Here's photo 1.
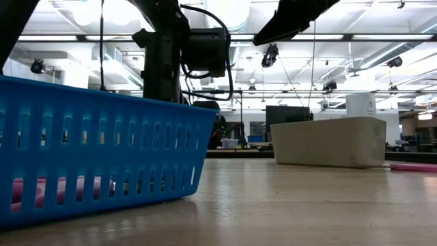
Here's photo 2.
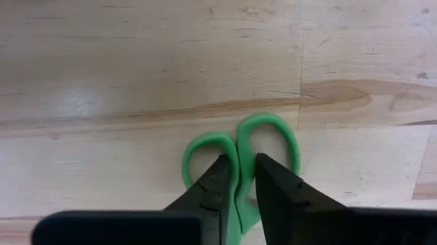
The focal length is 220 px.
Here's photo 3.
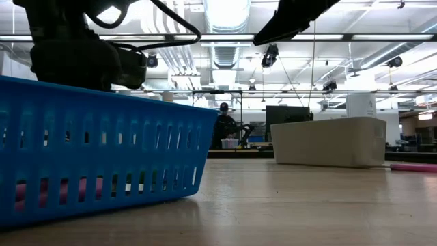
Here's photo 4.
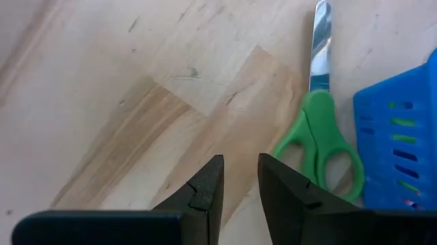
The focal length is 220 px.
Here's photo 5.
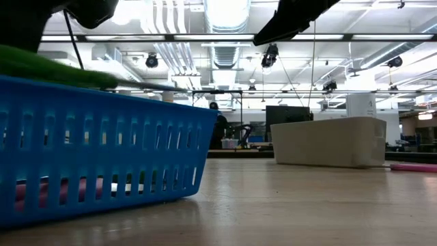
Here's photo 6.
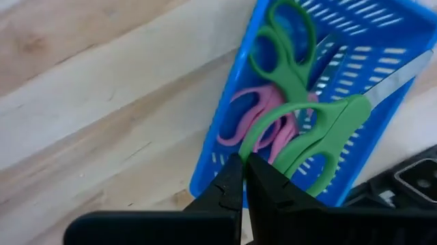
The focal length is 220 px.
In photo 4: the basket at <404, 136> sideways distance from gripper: right 7 cm
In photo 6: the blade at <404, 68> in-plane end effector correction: right 9 cm / up 4 cm
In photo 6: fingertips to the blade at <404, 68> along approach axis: 3 cm
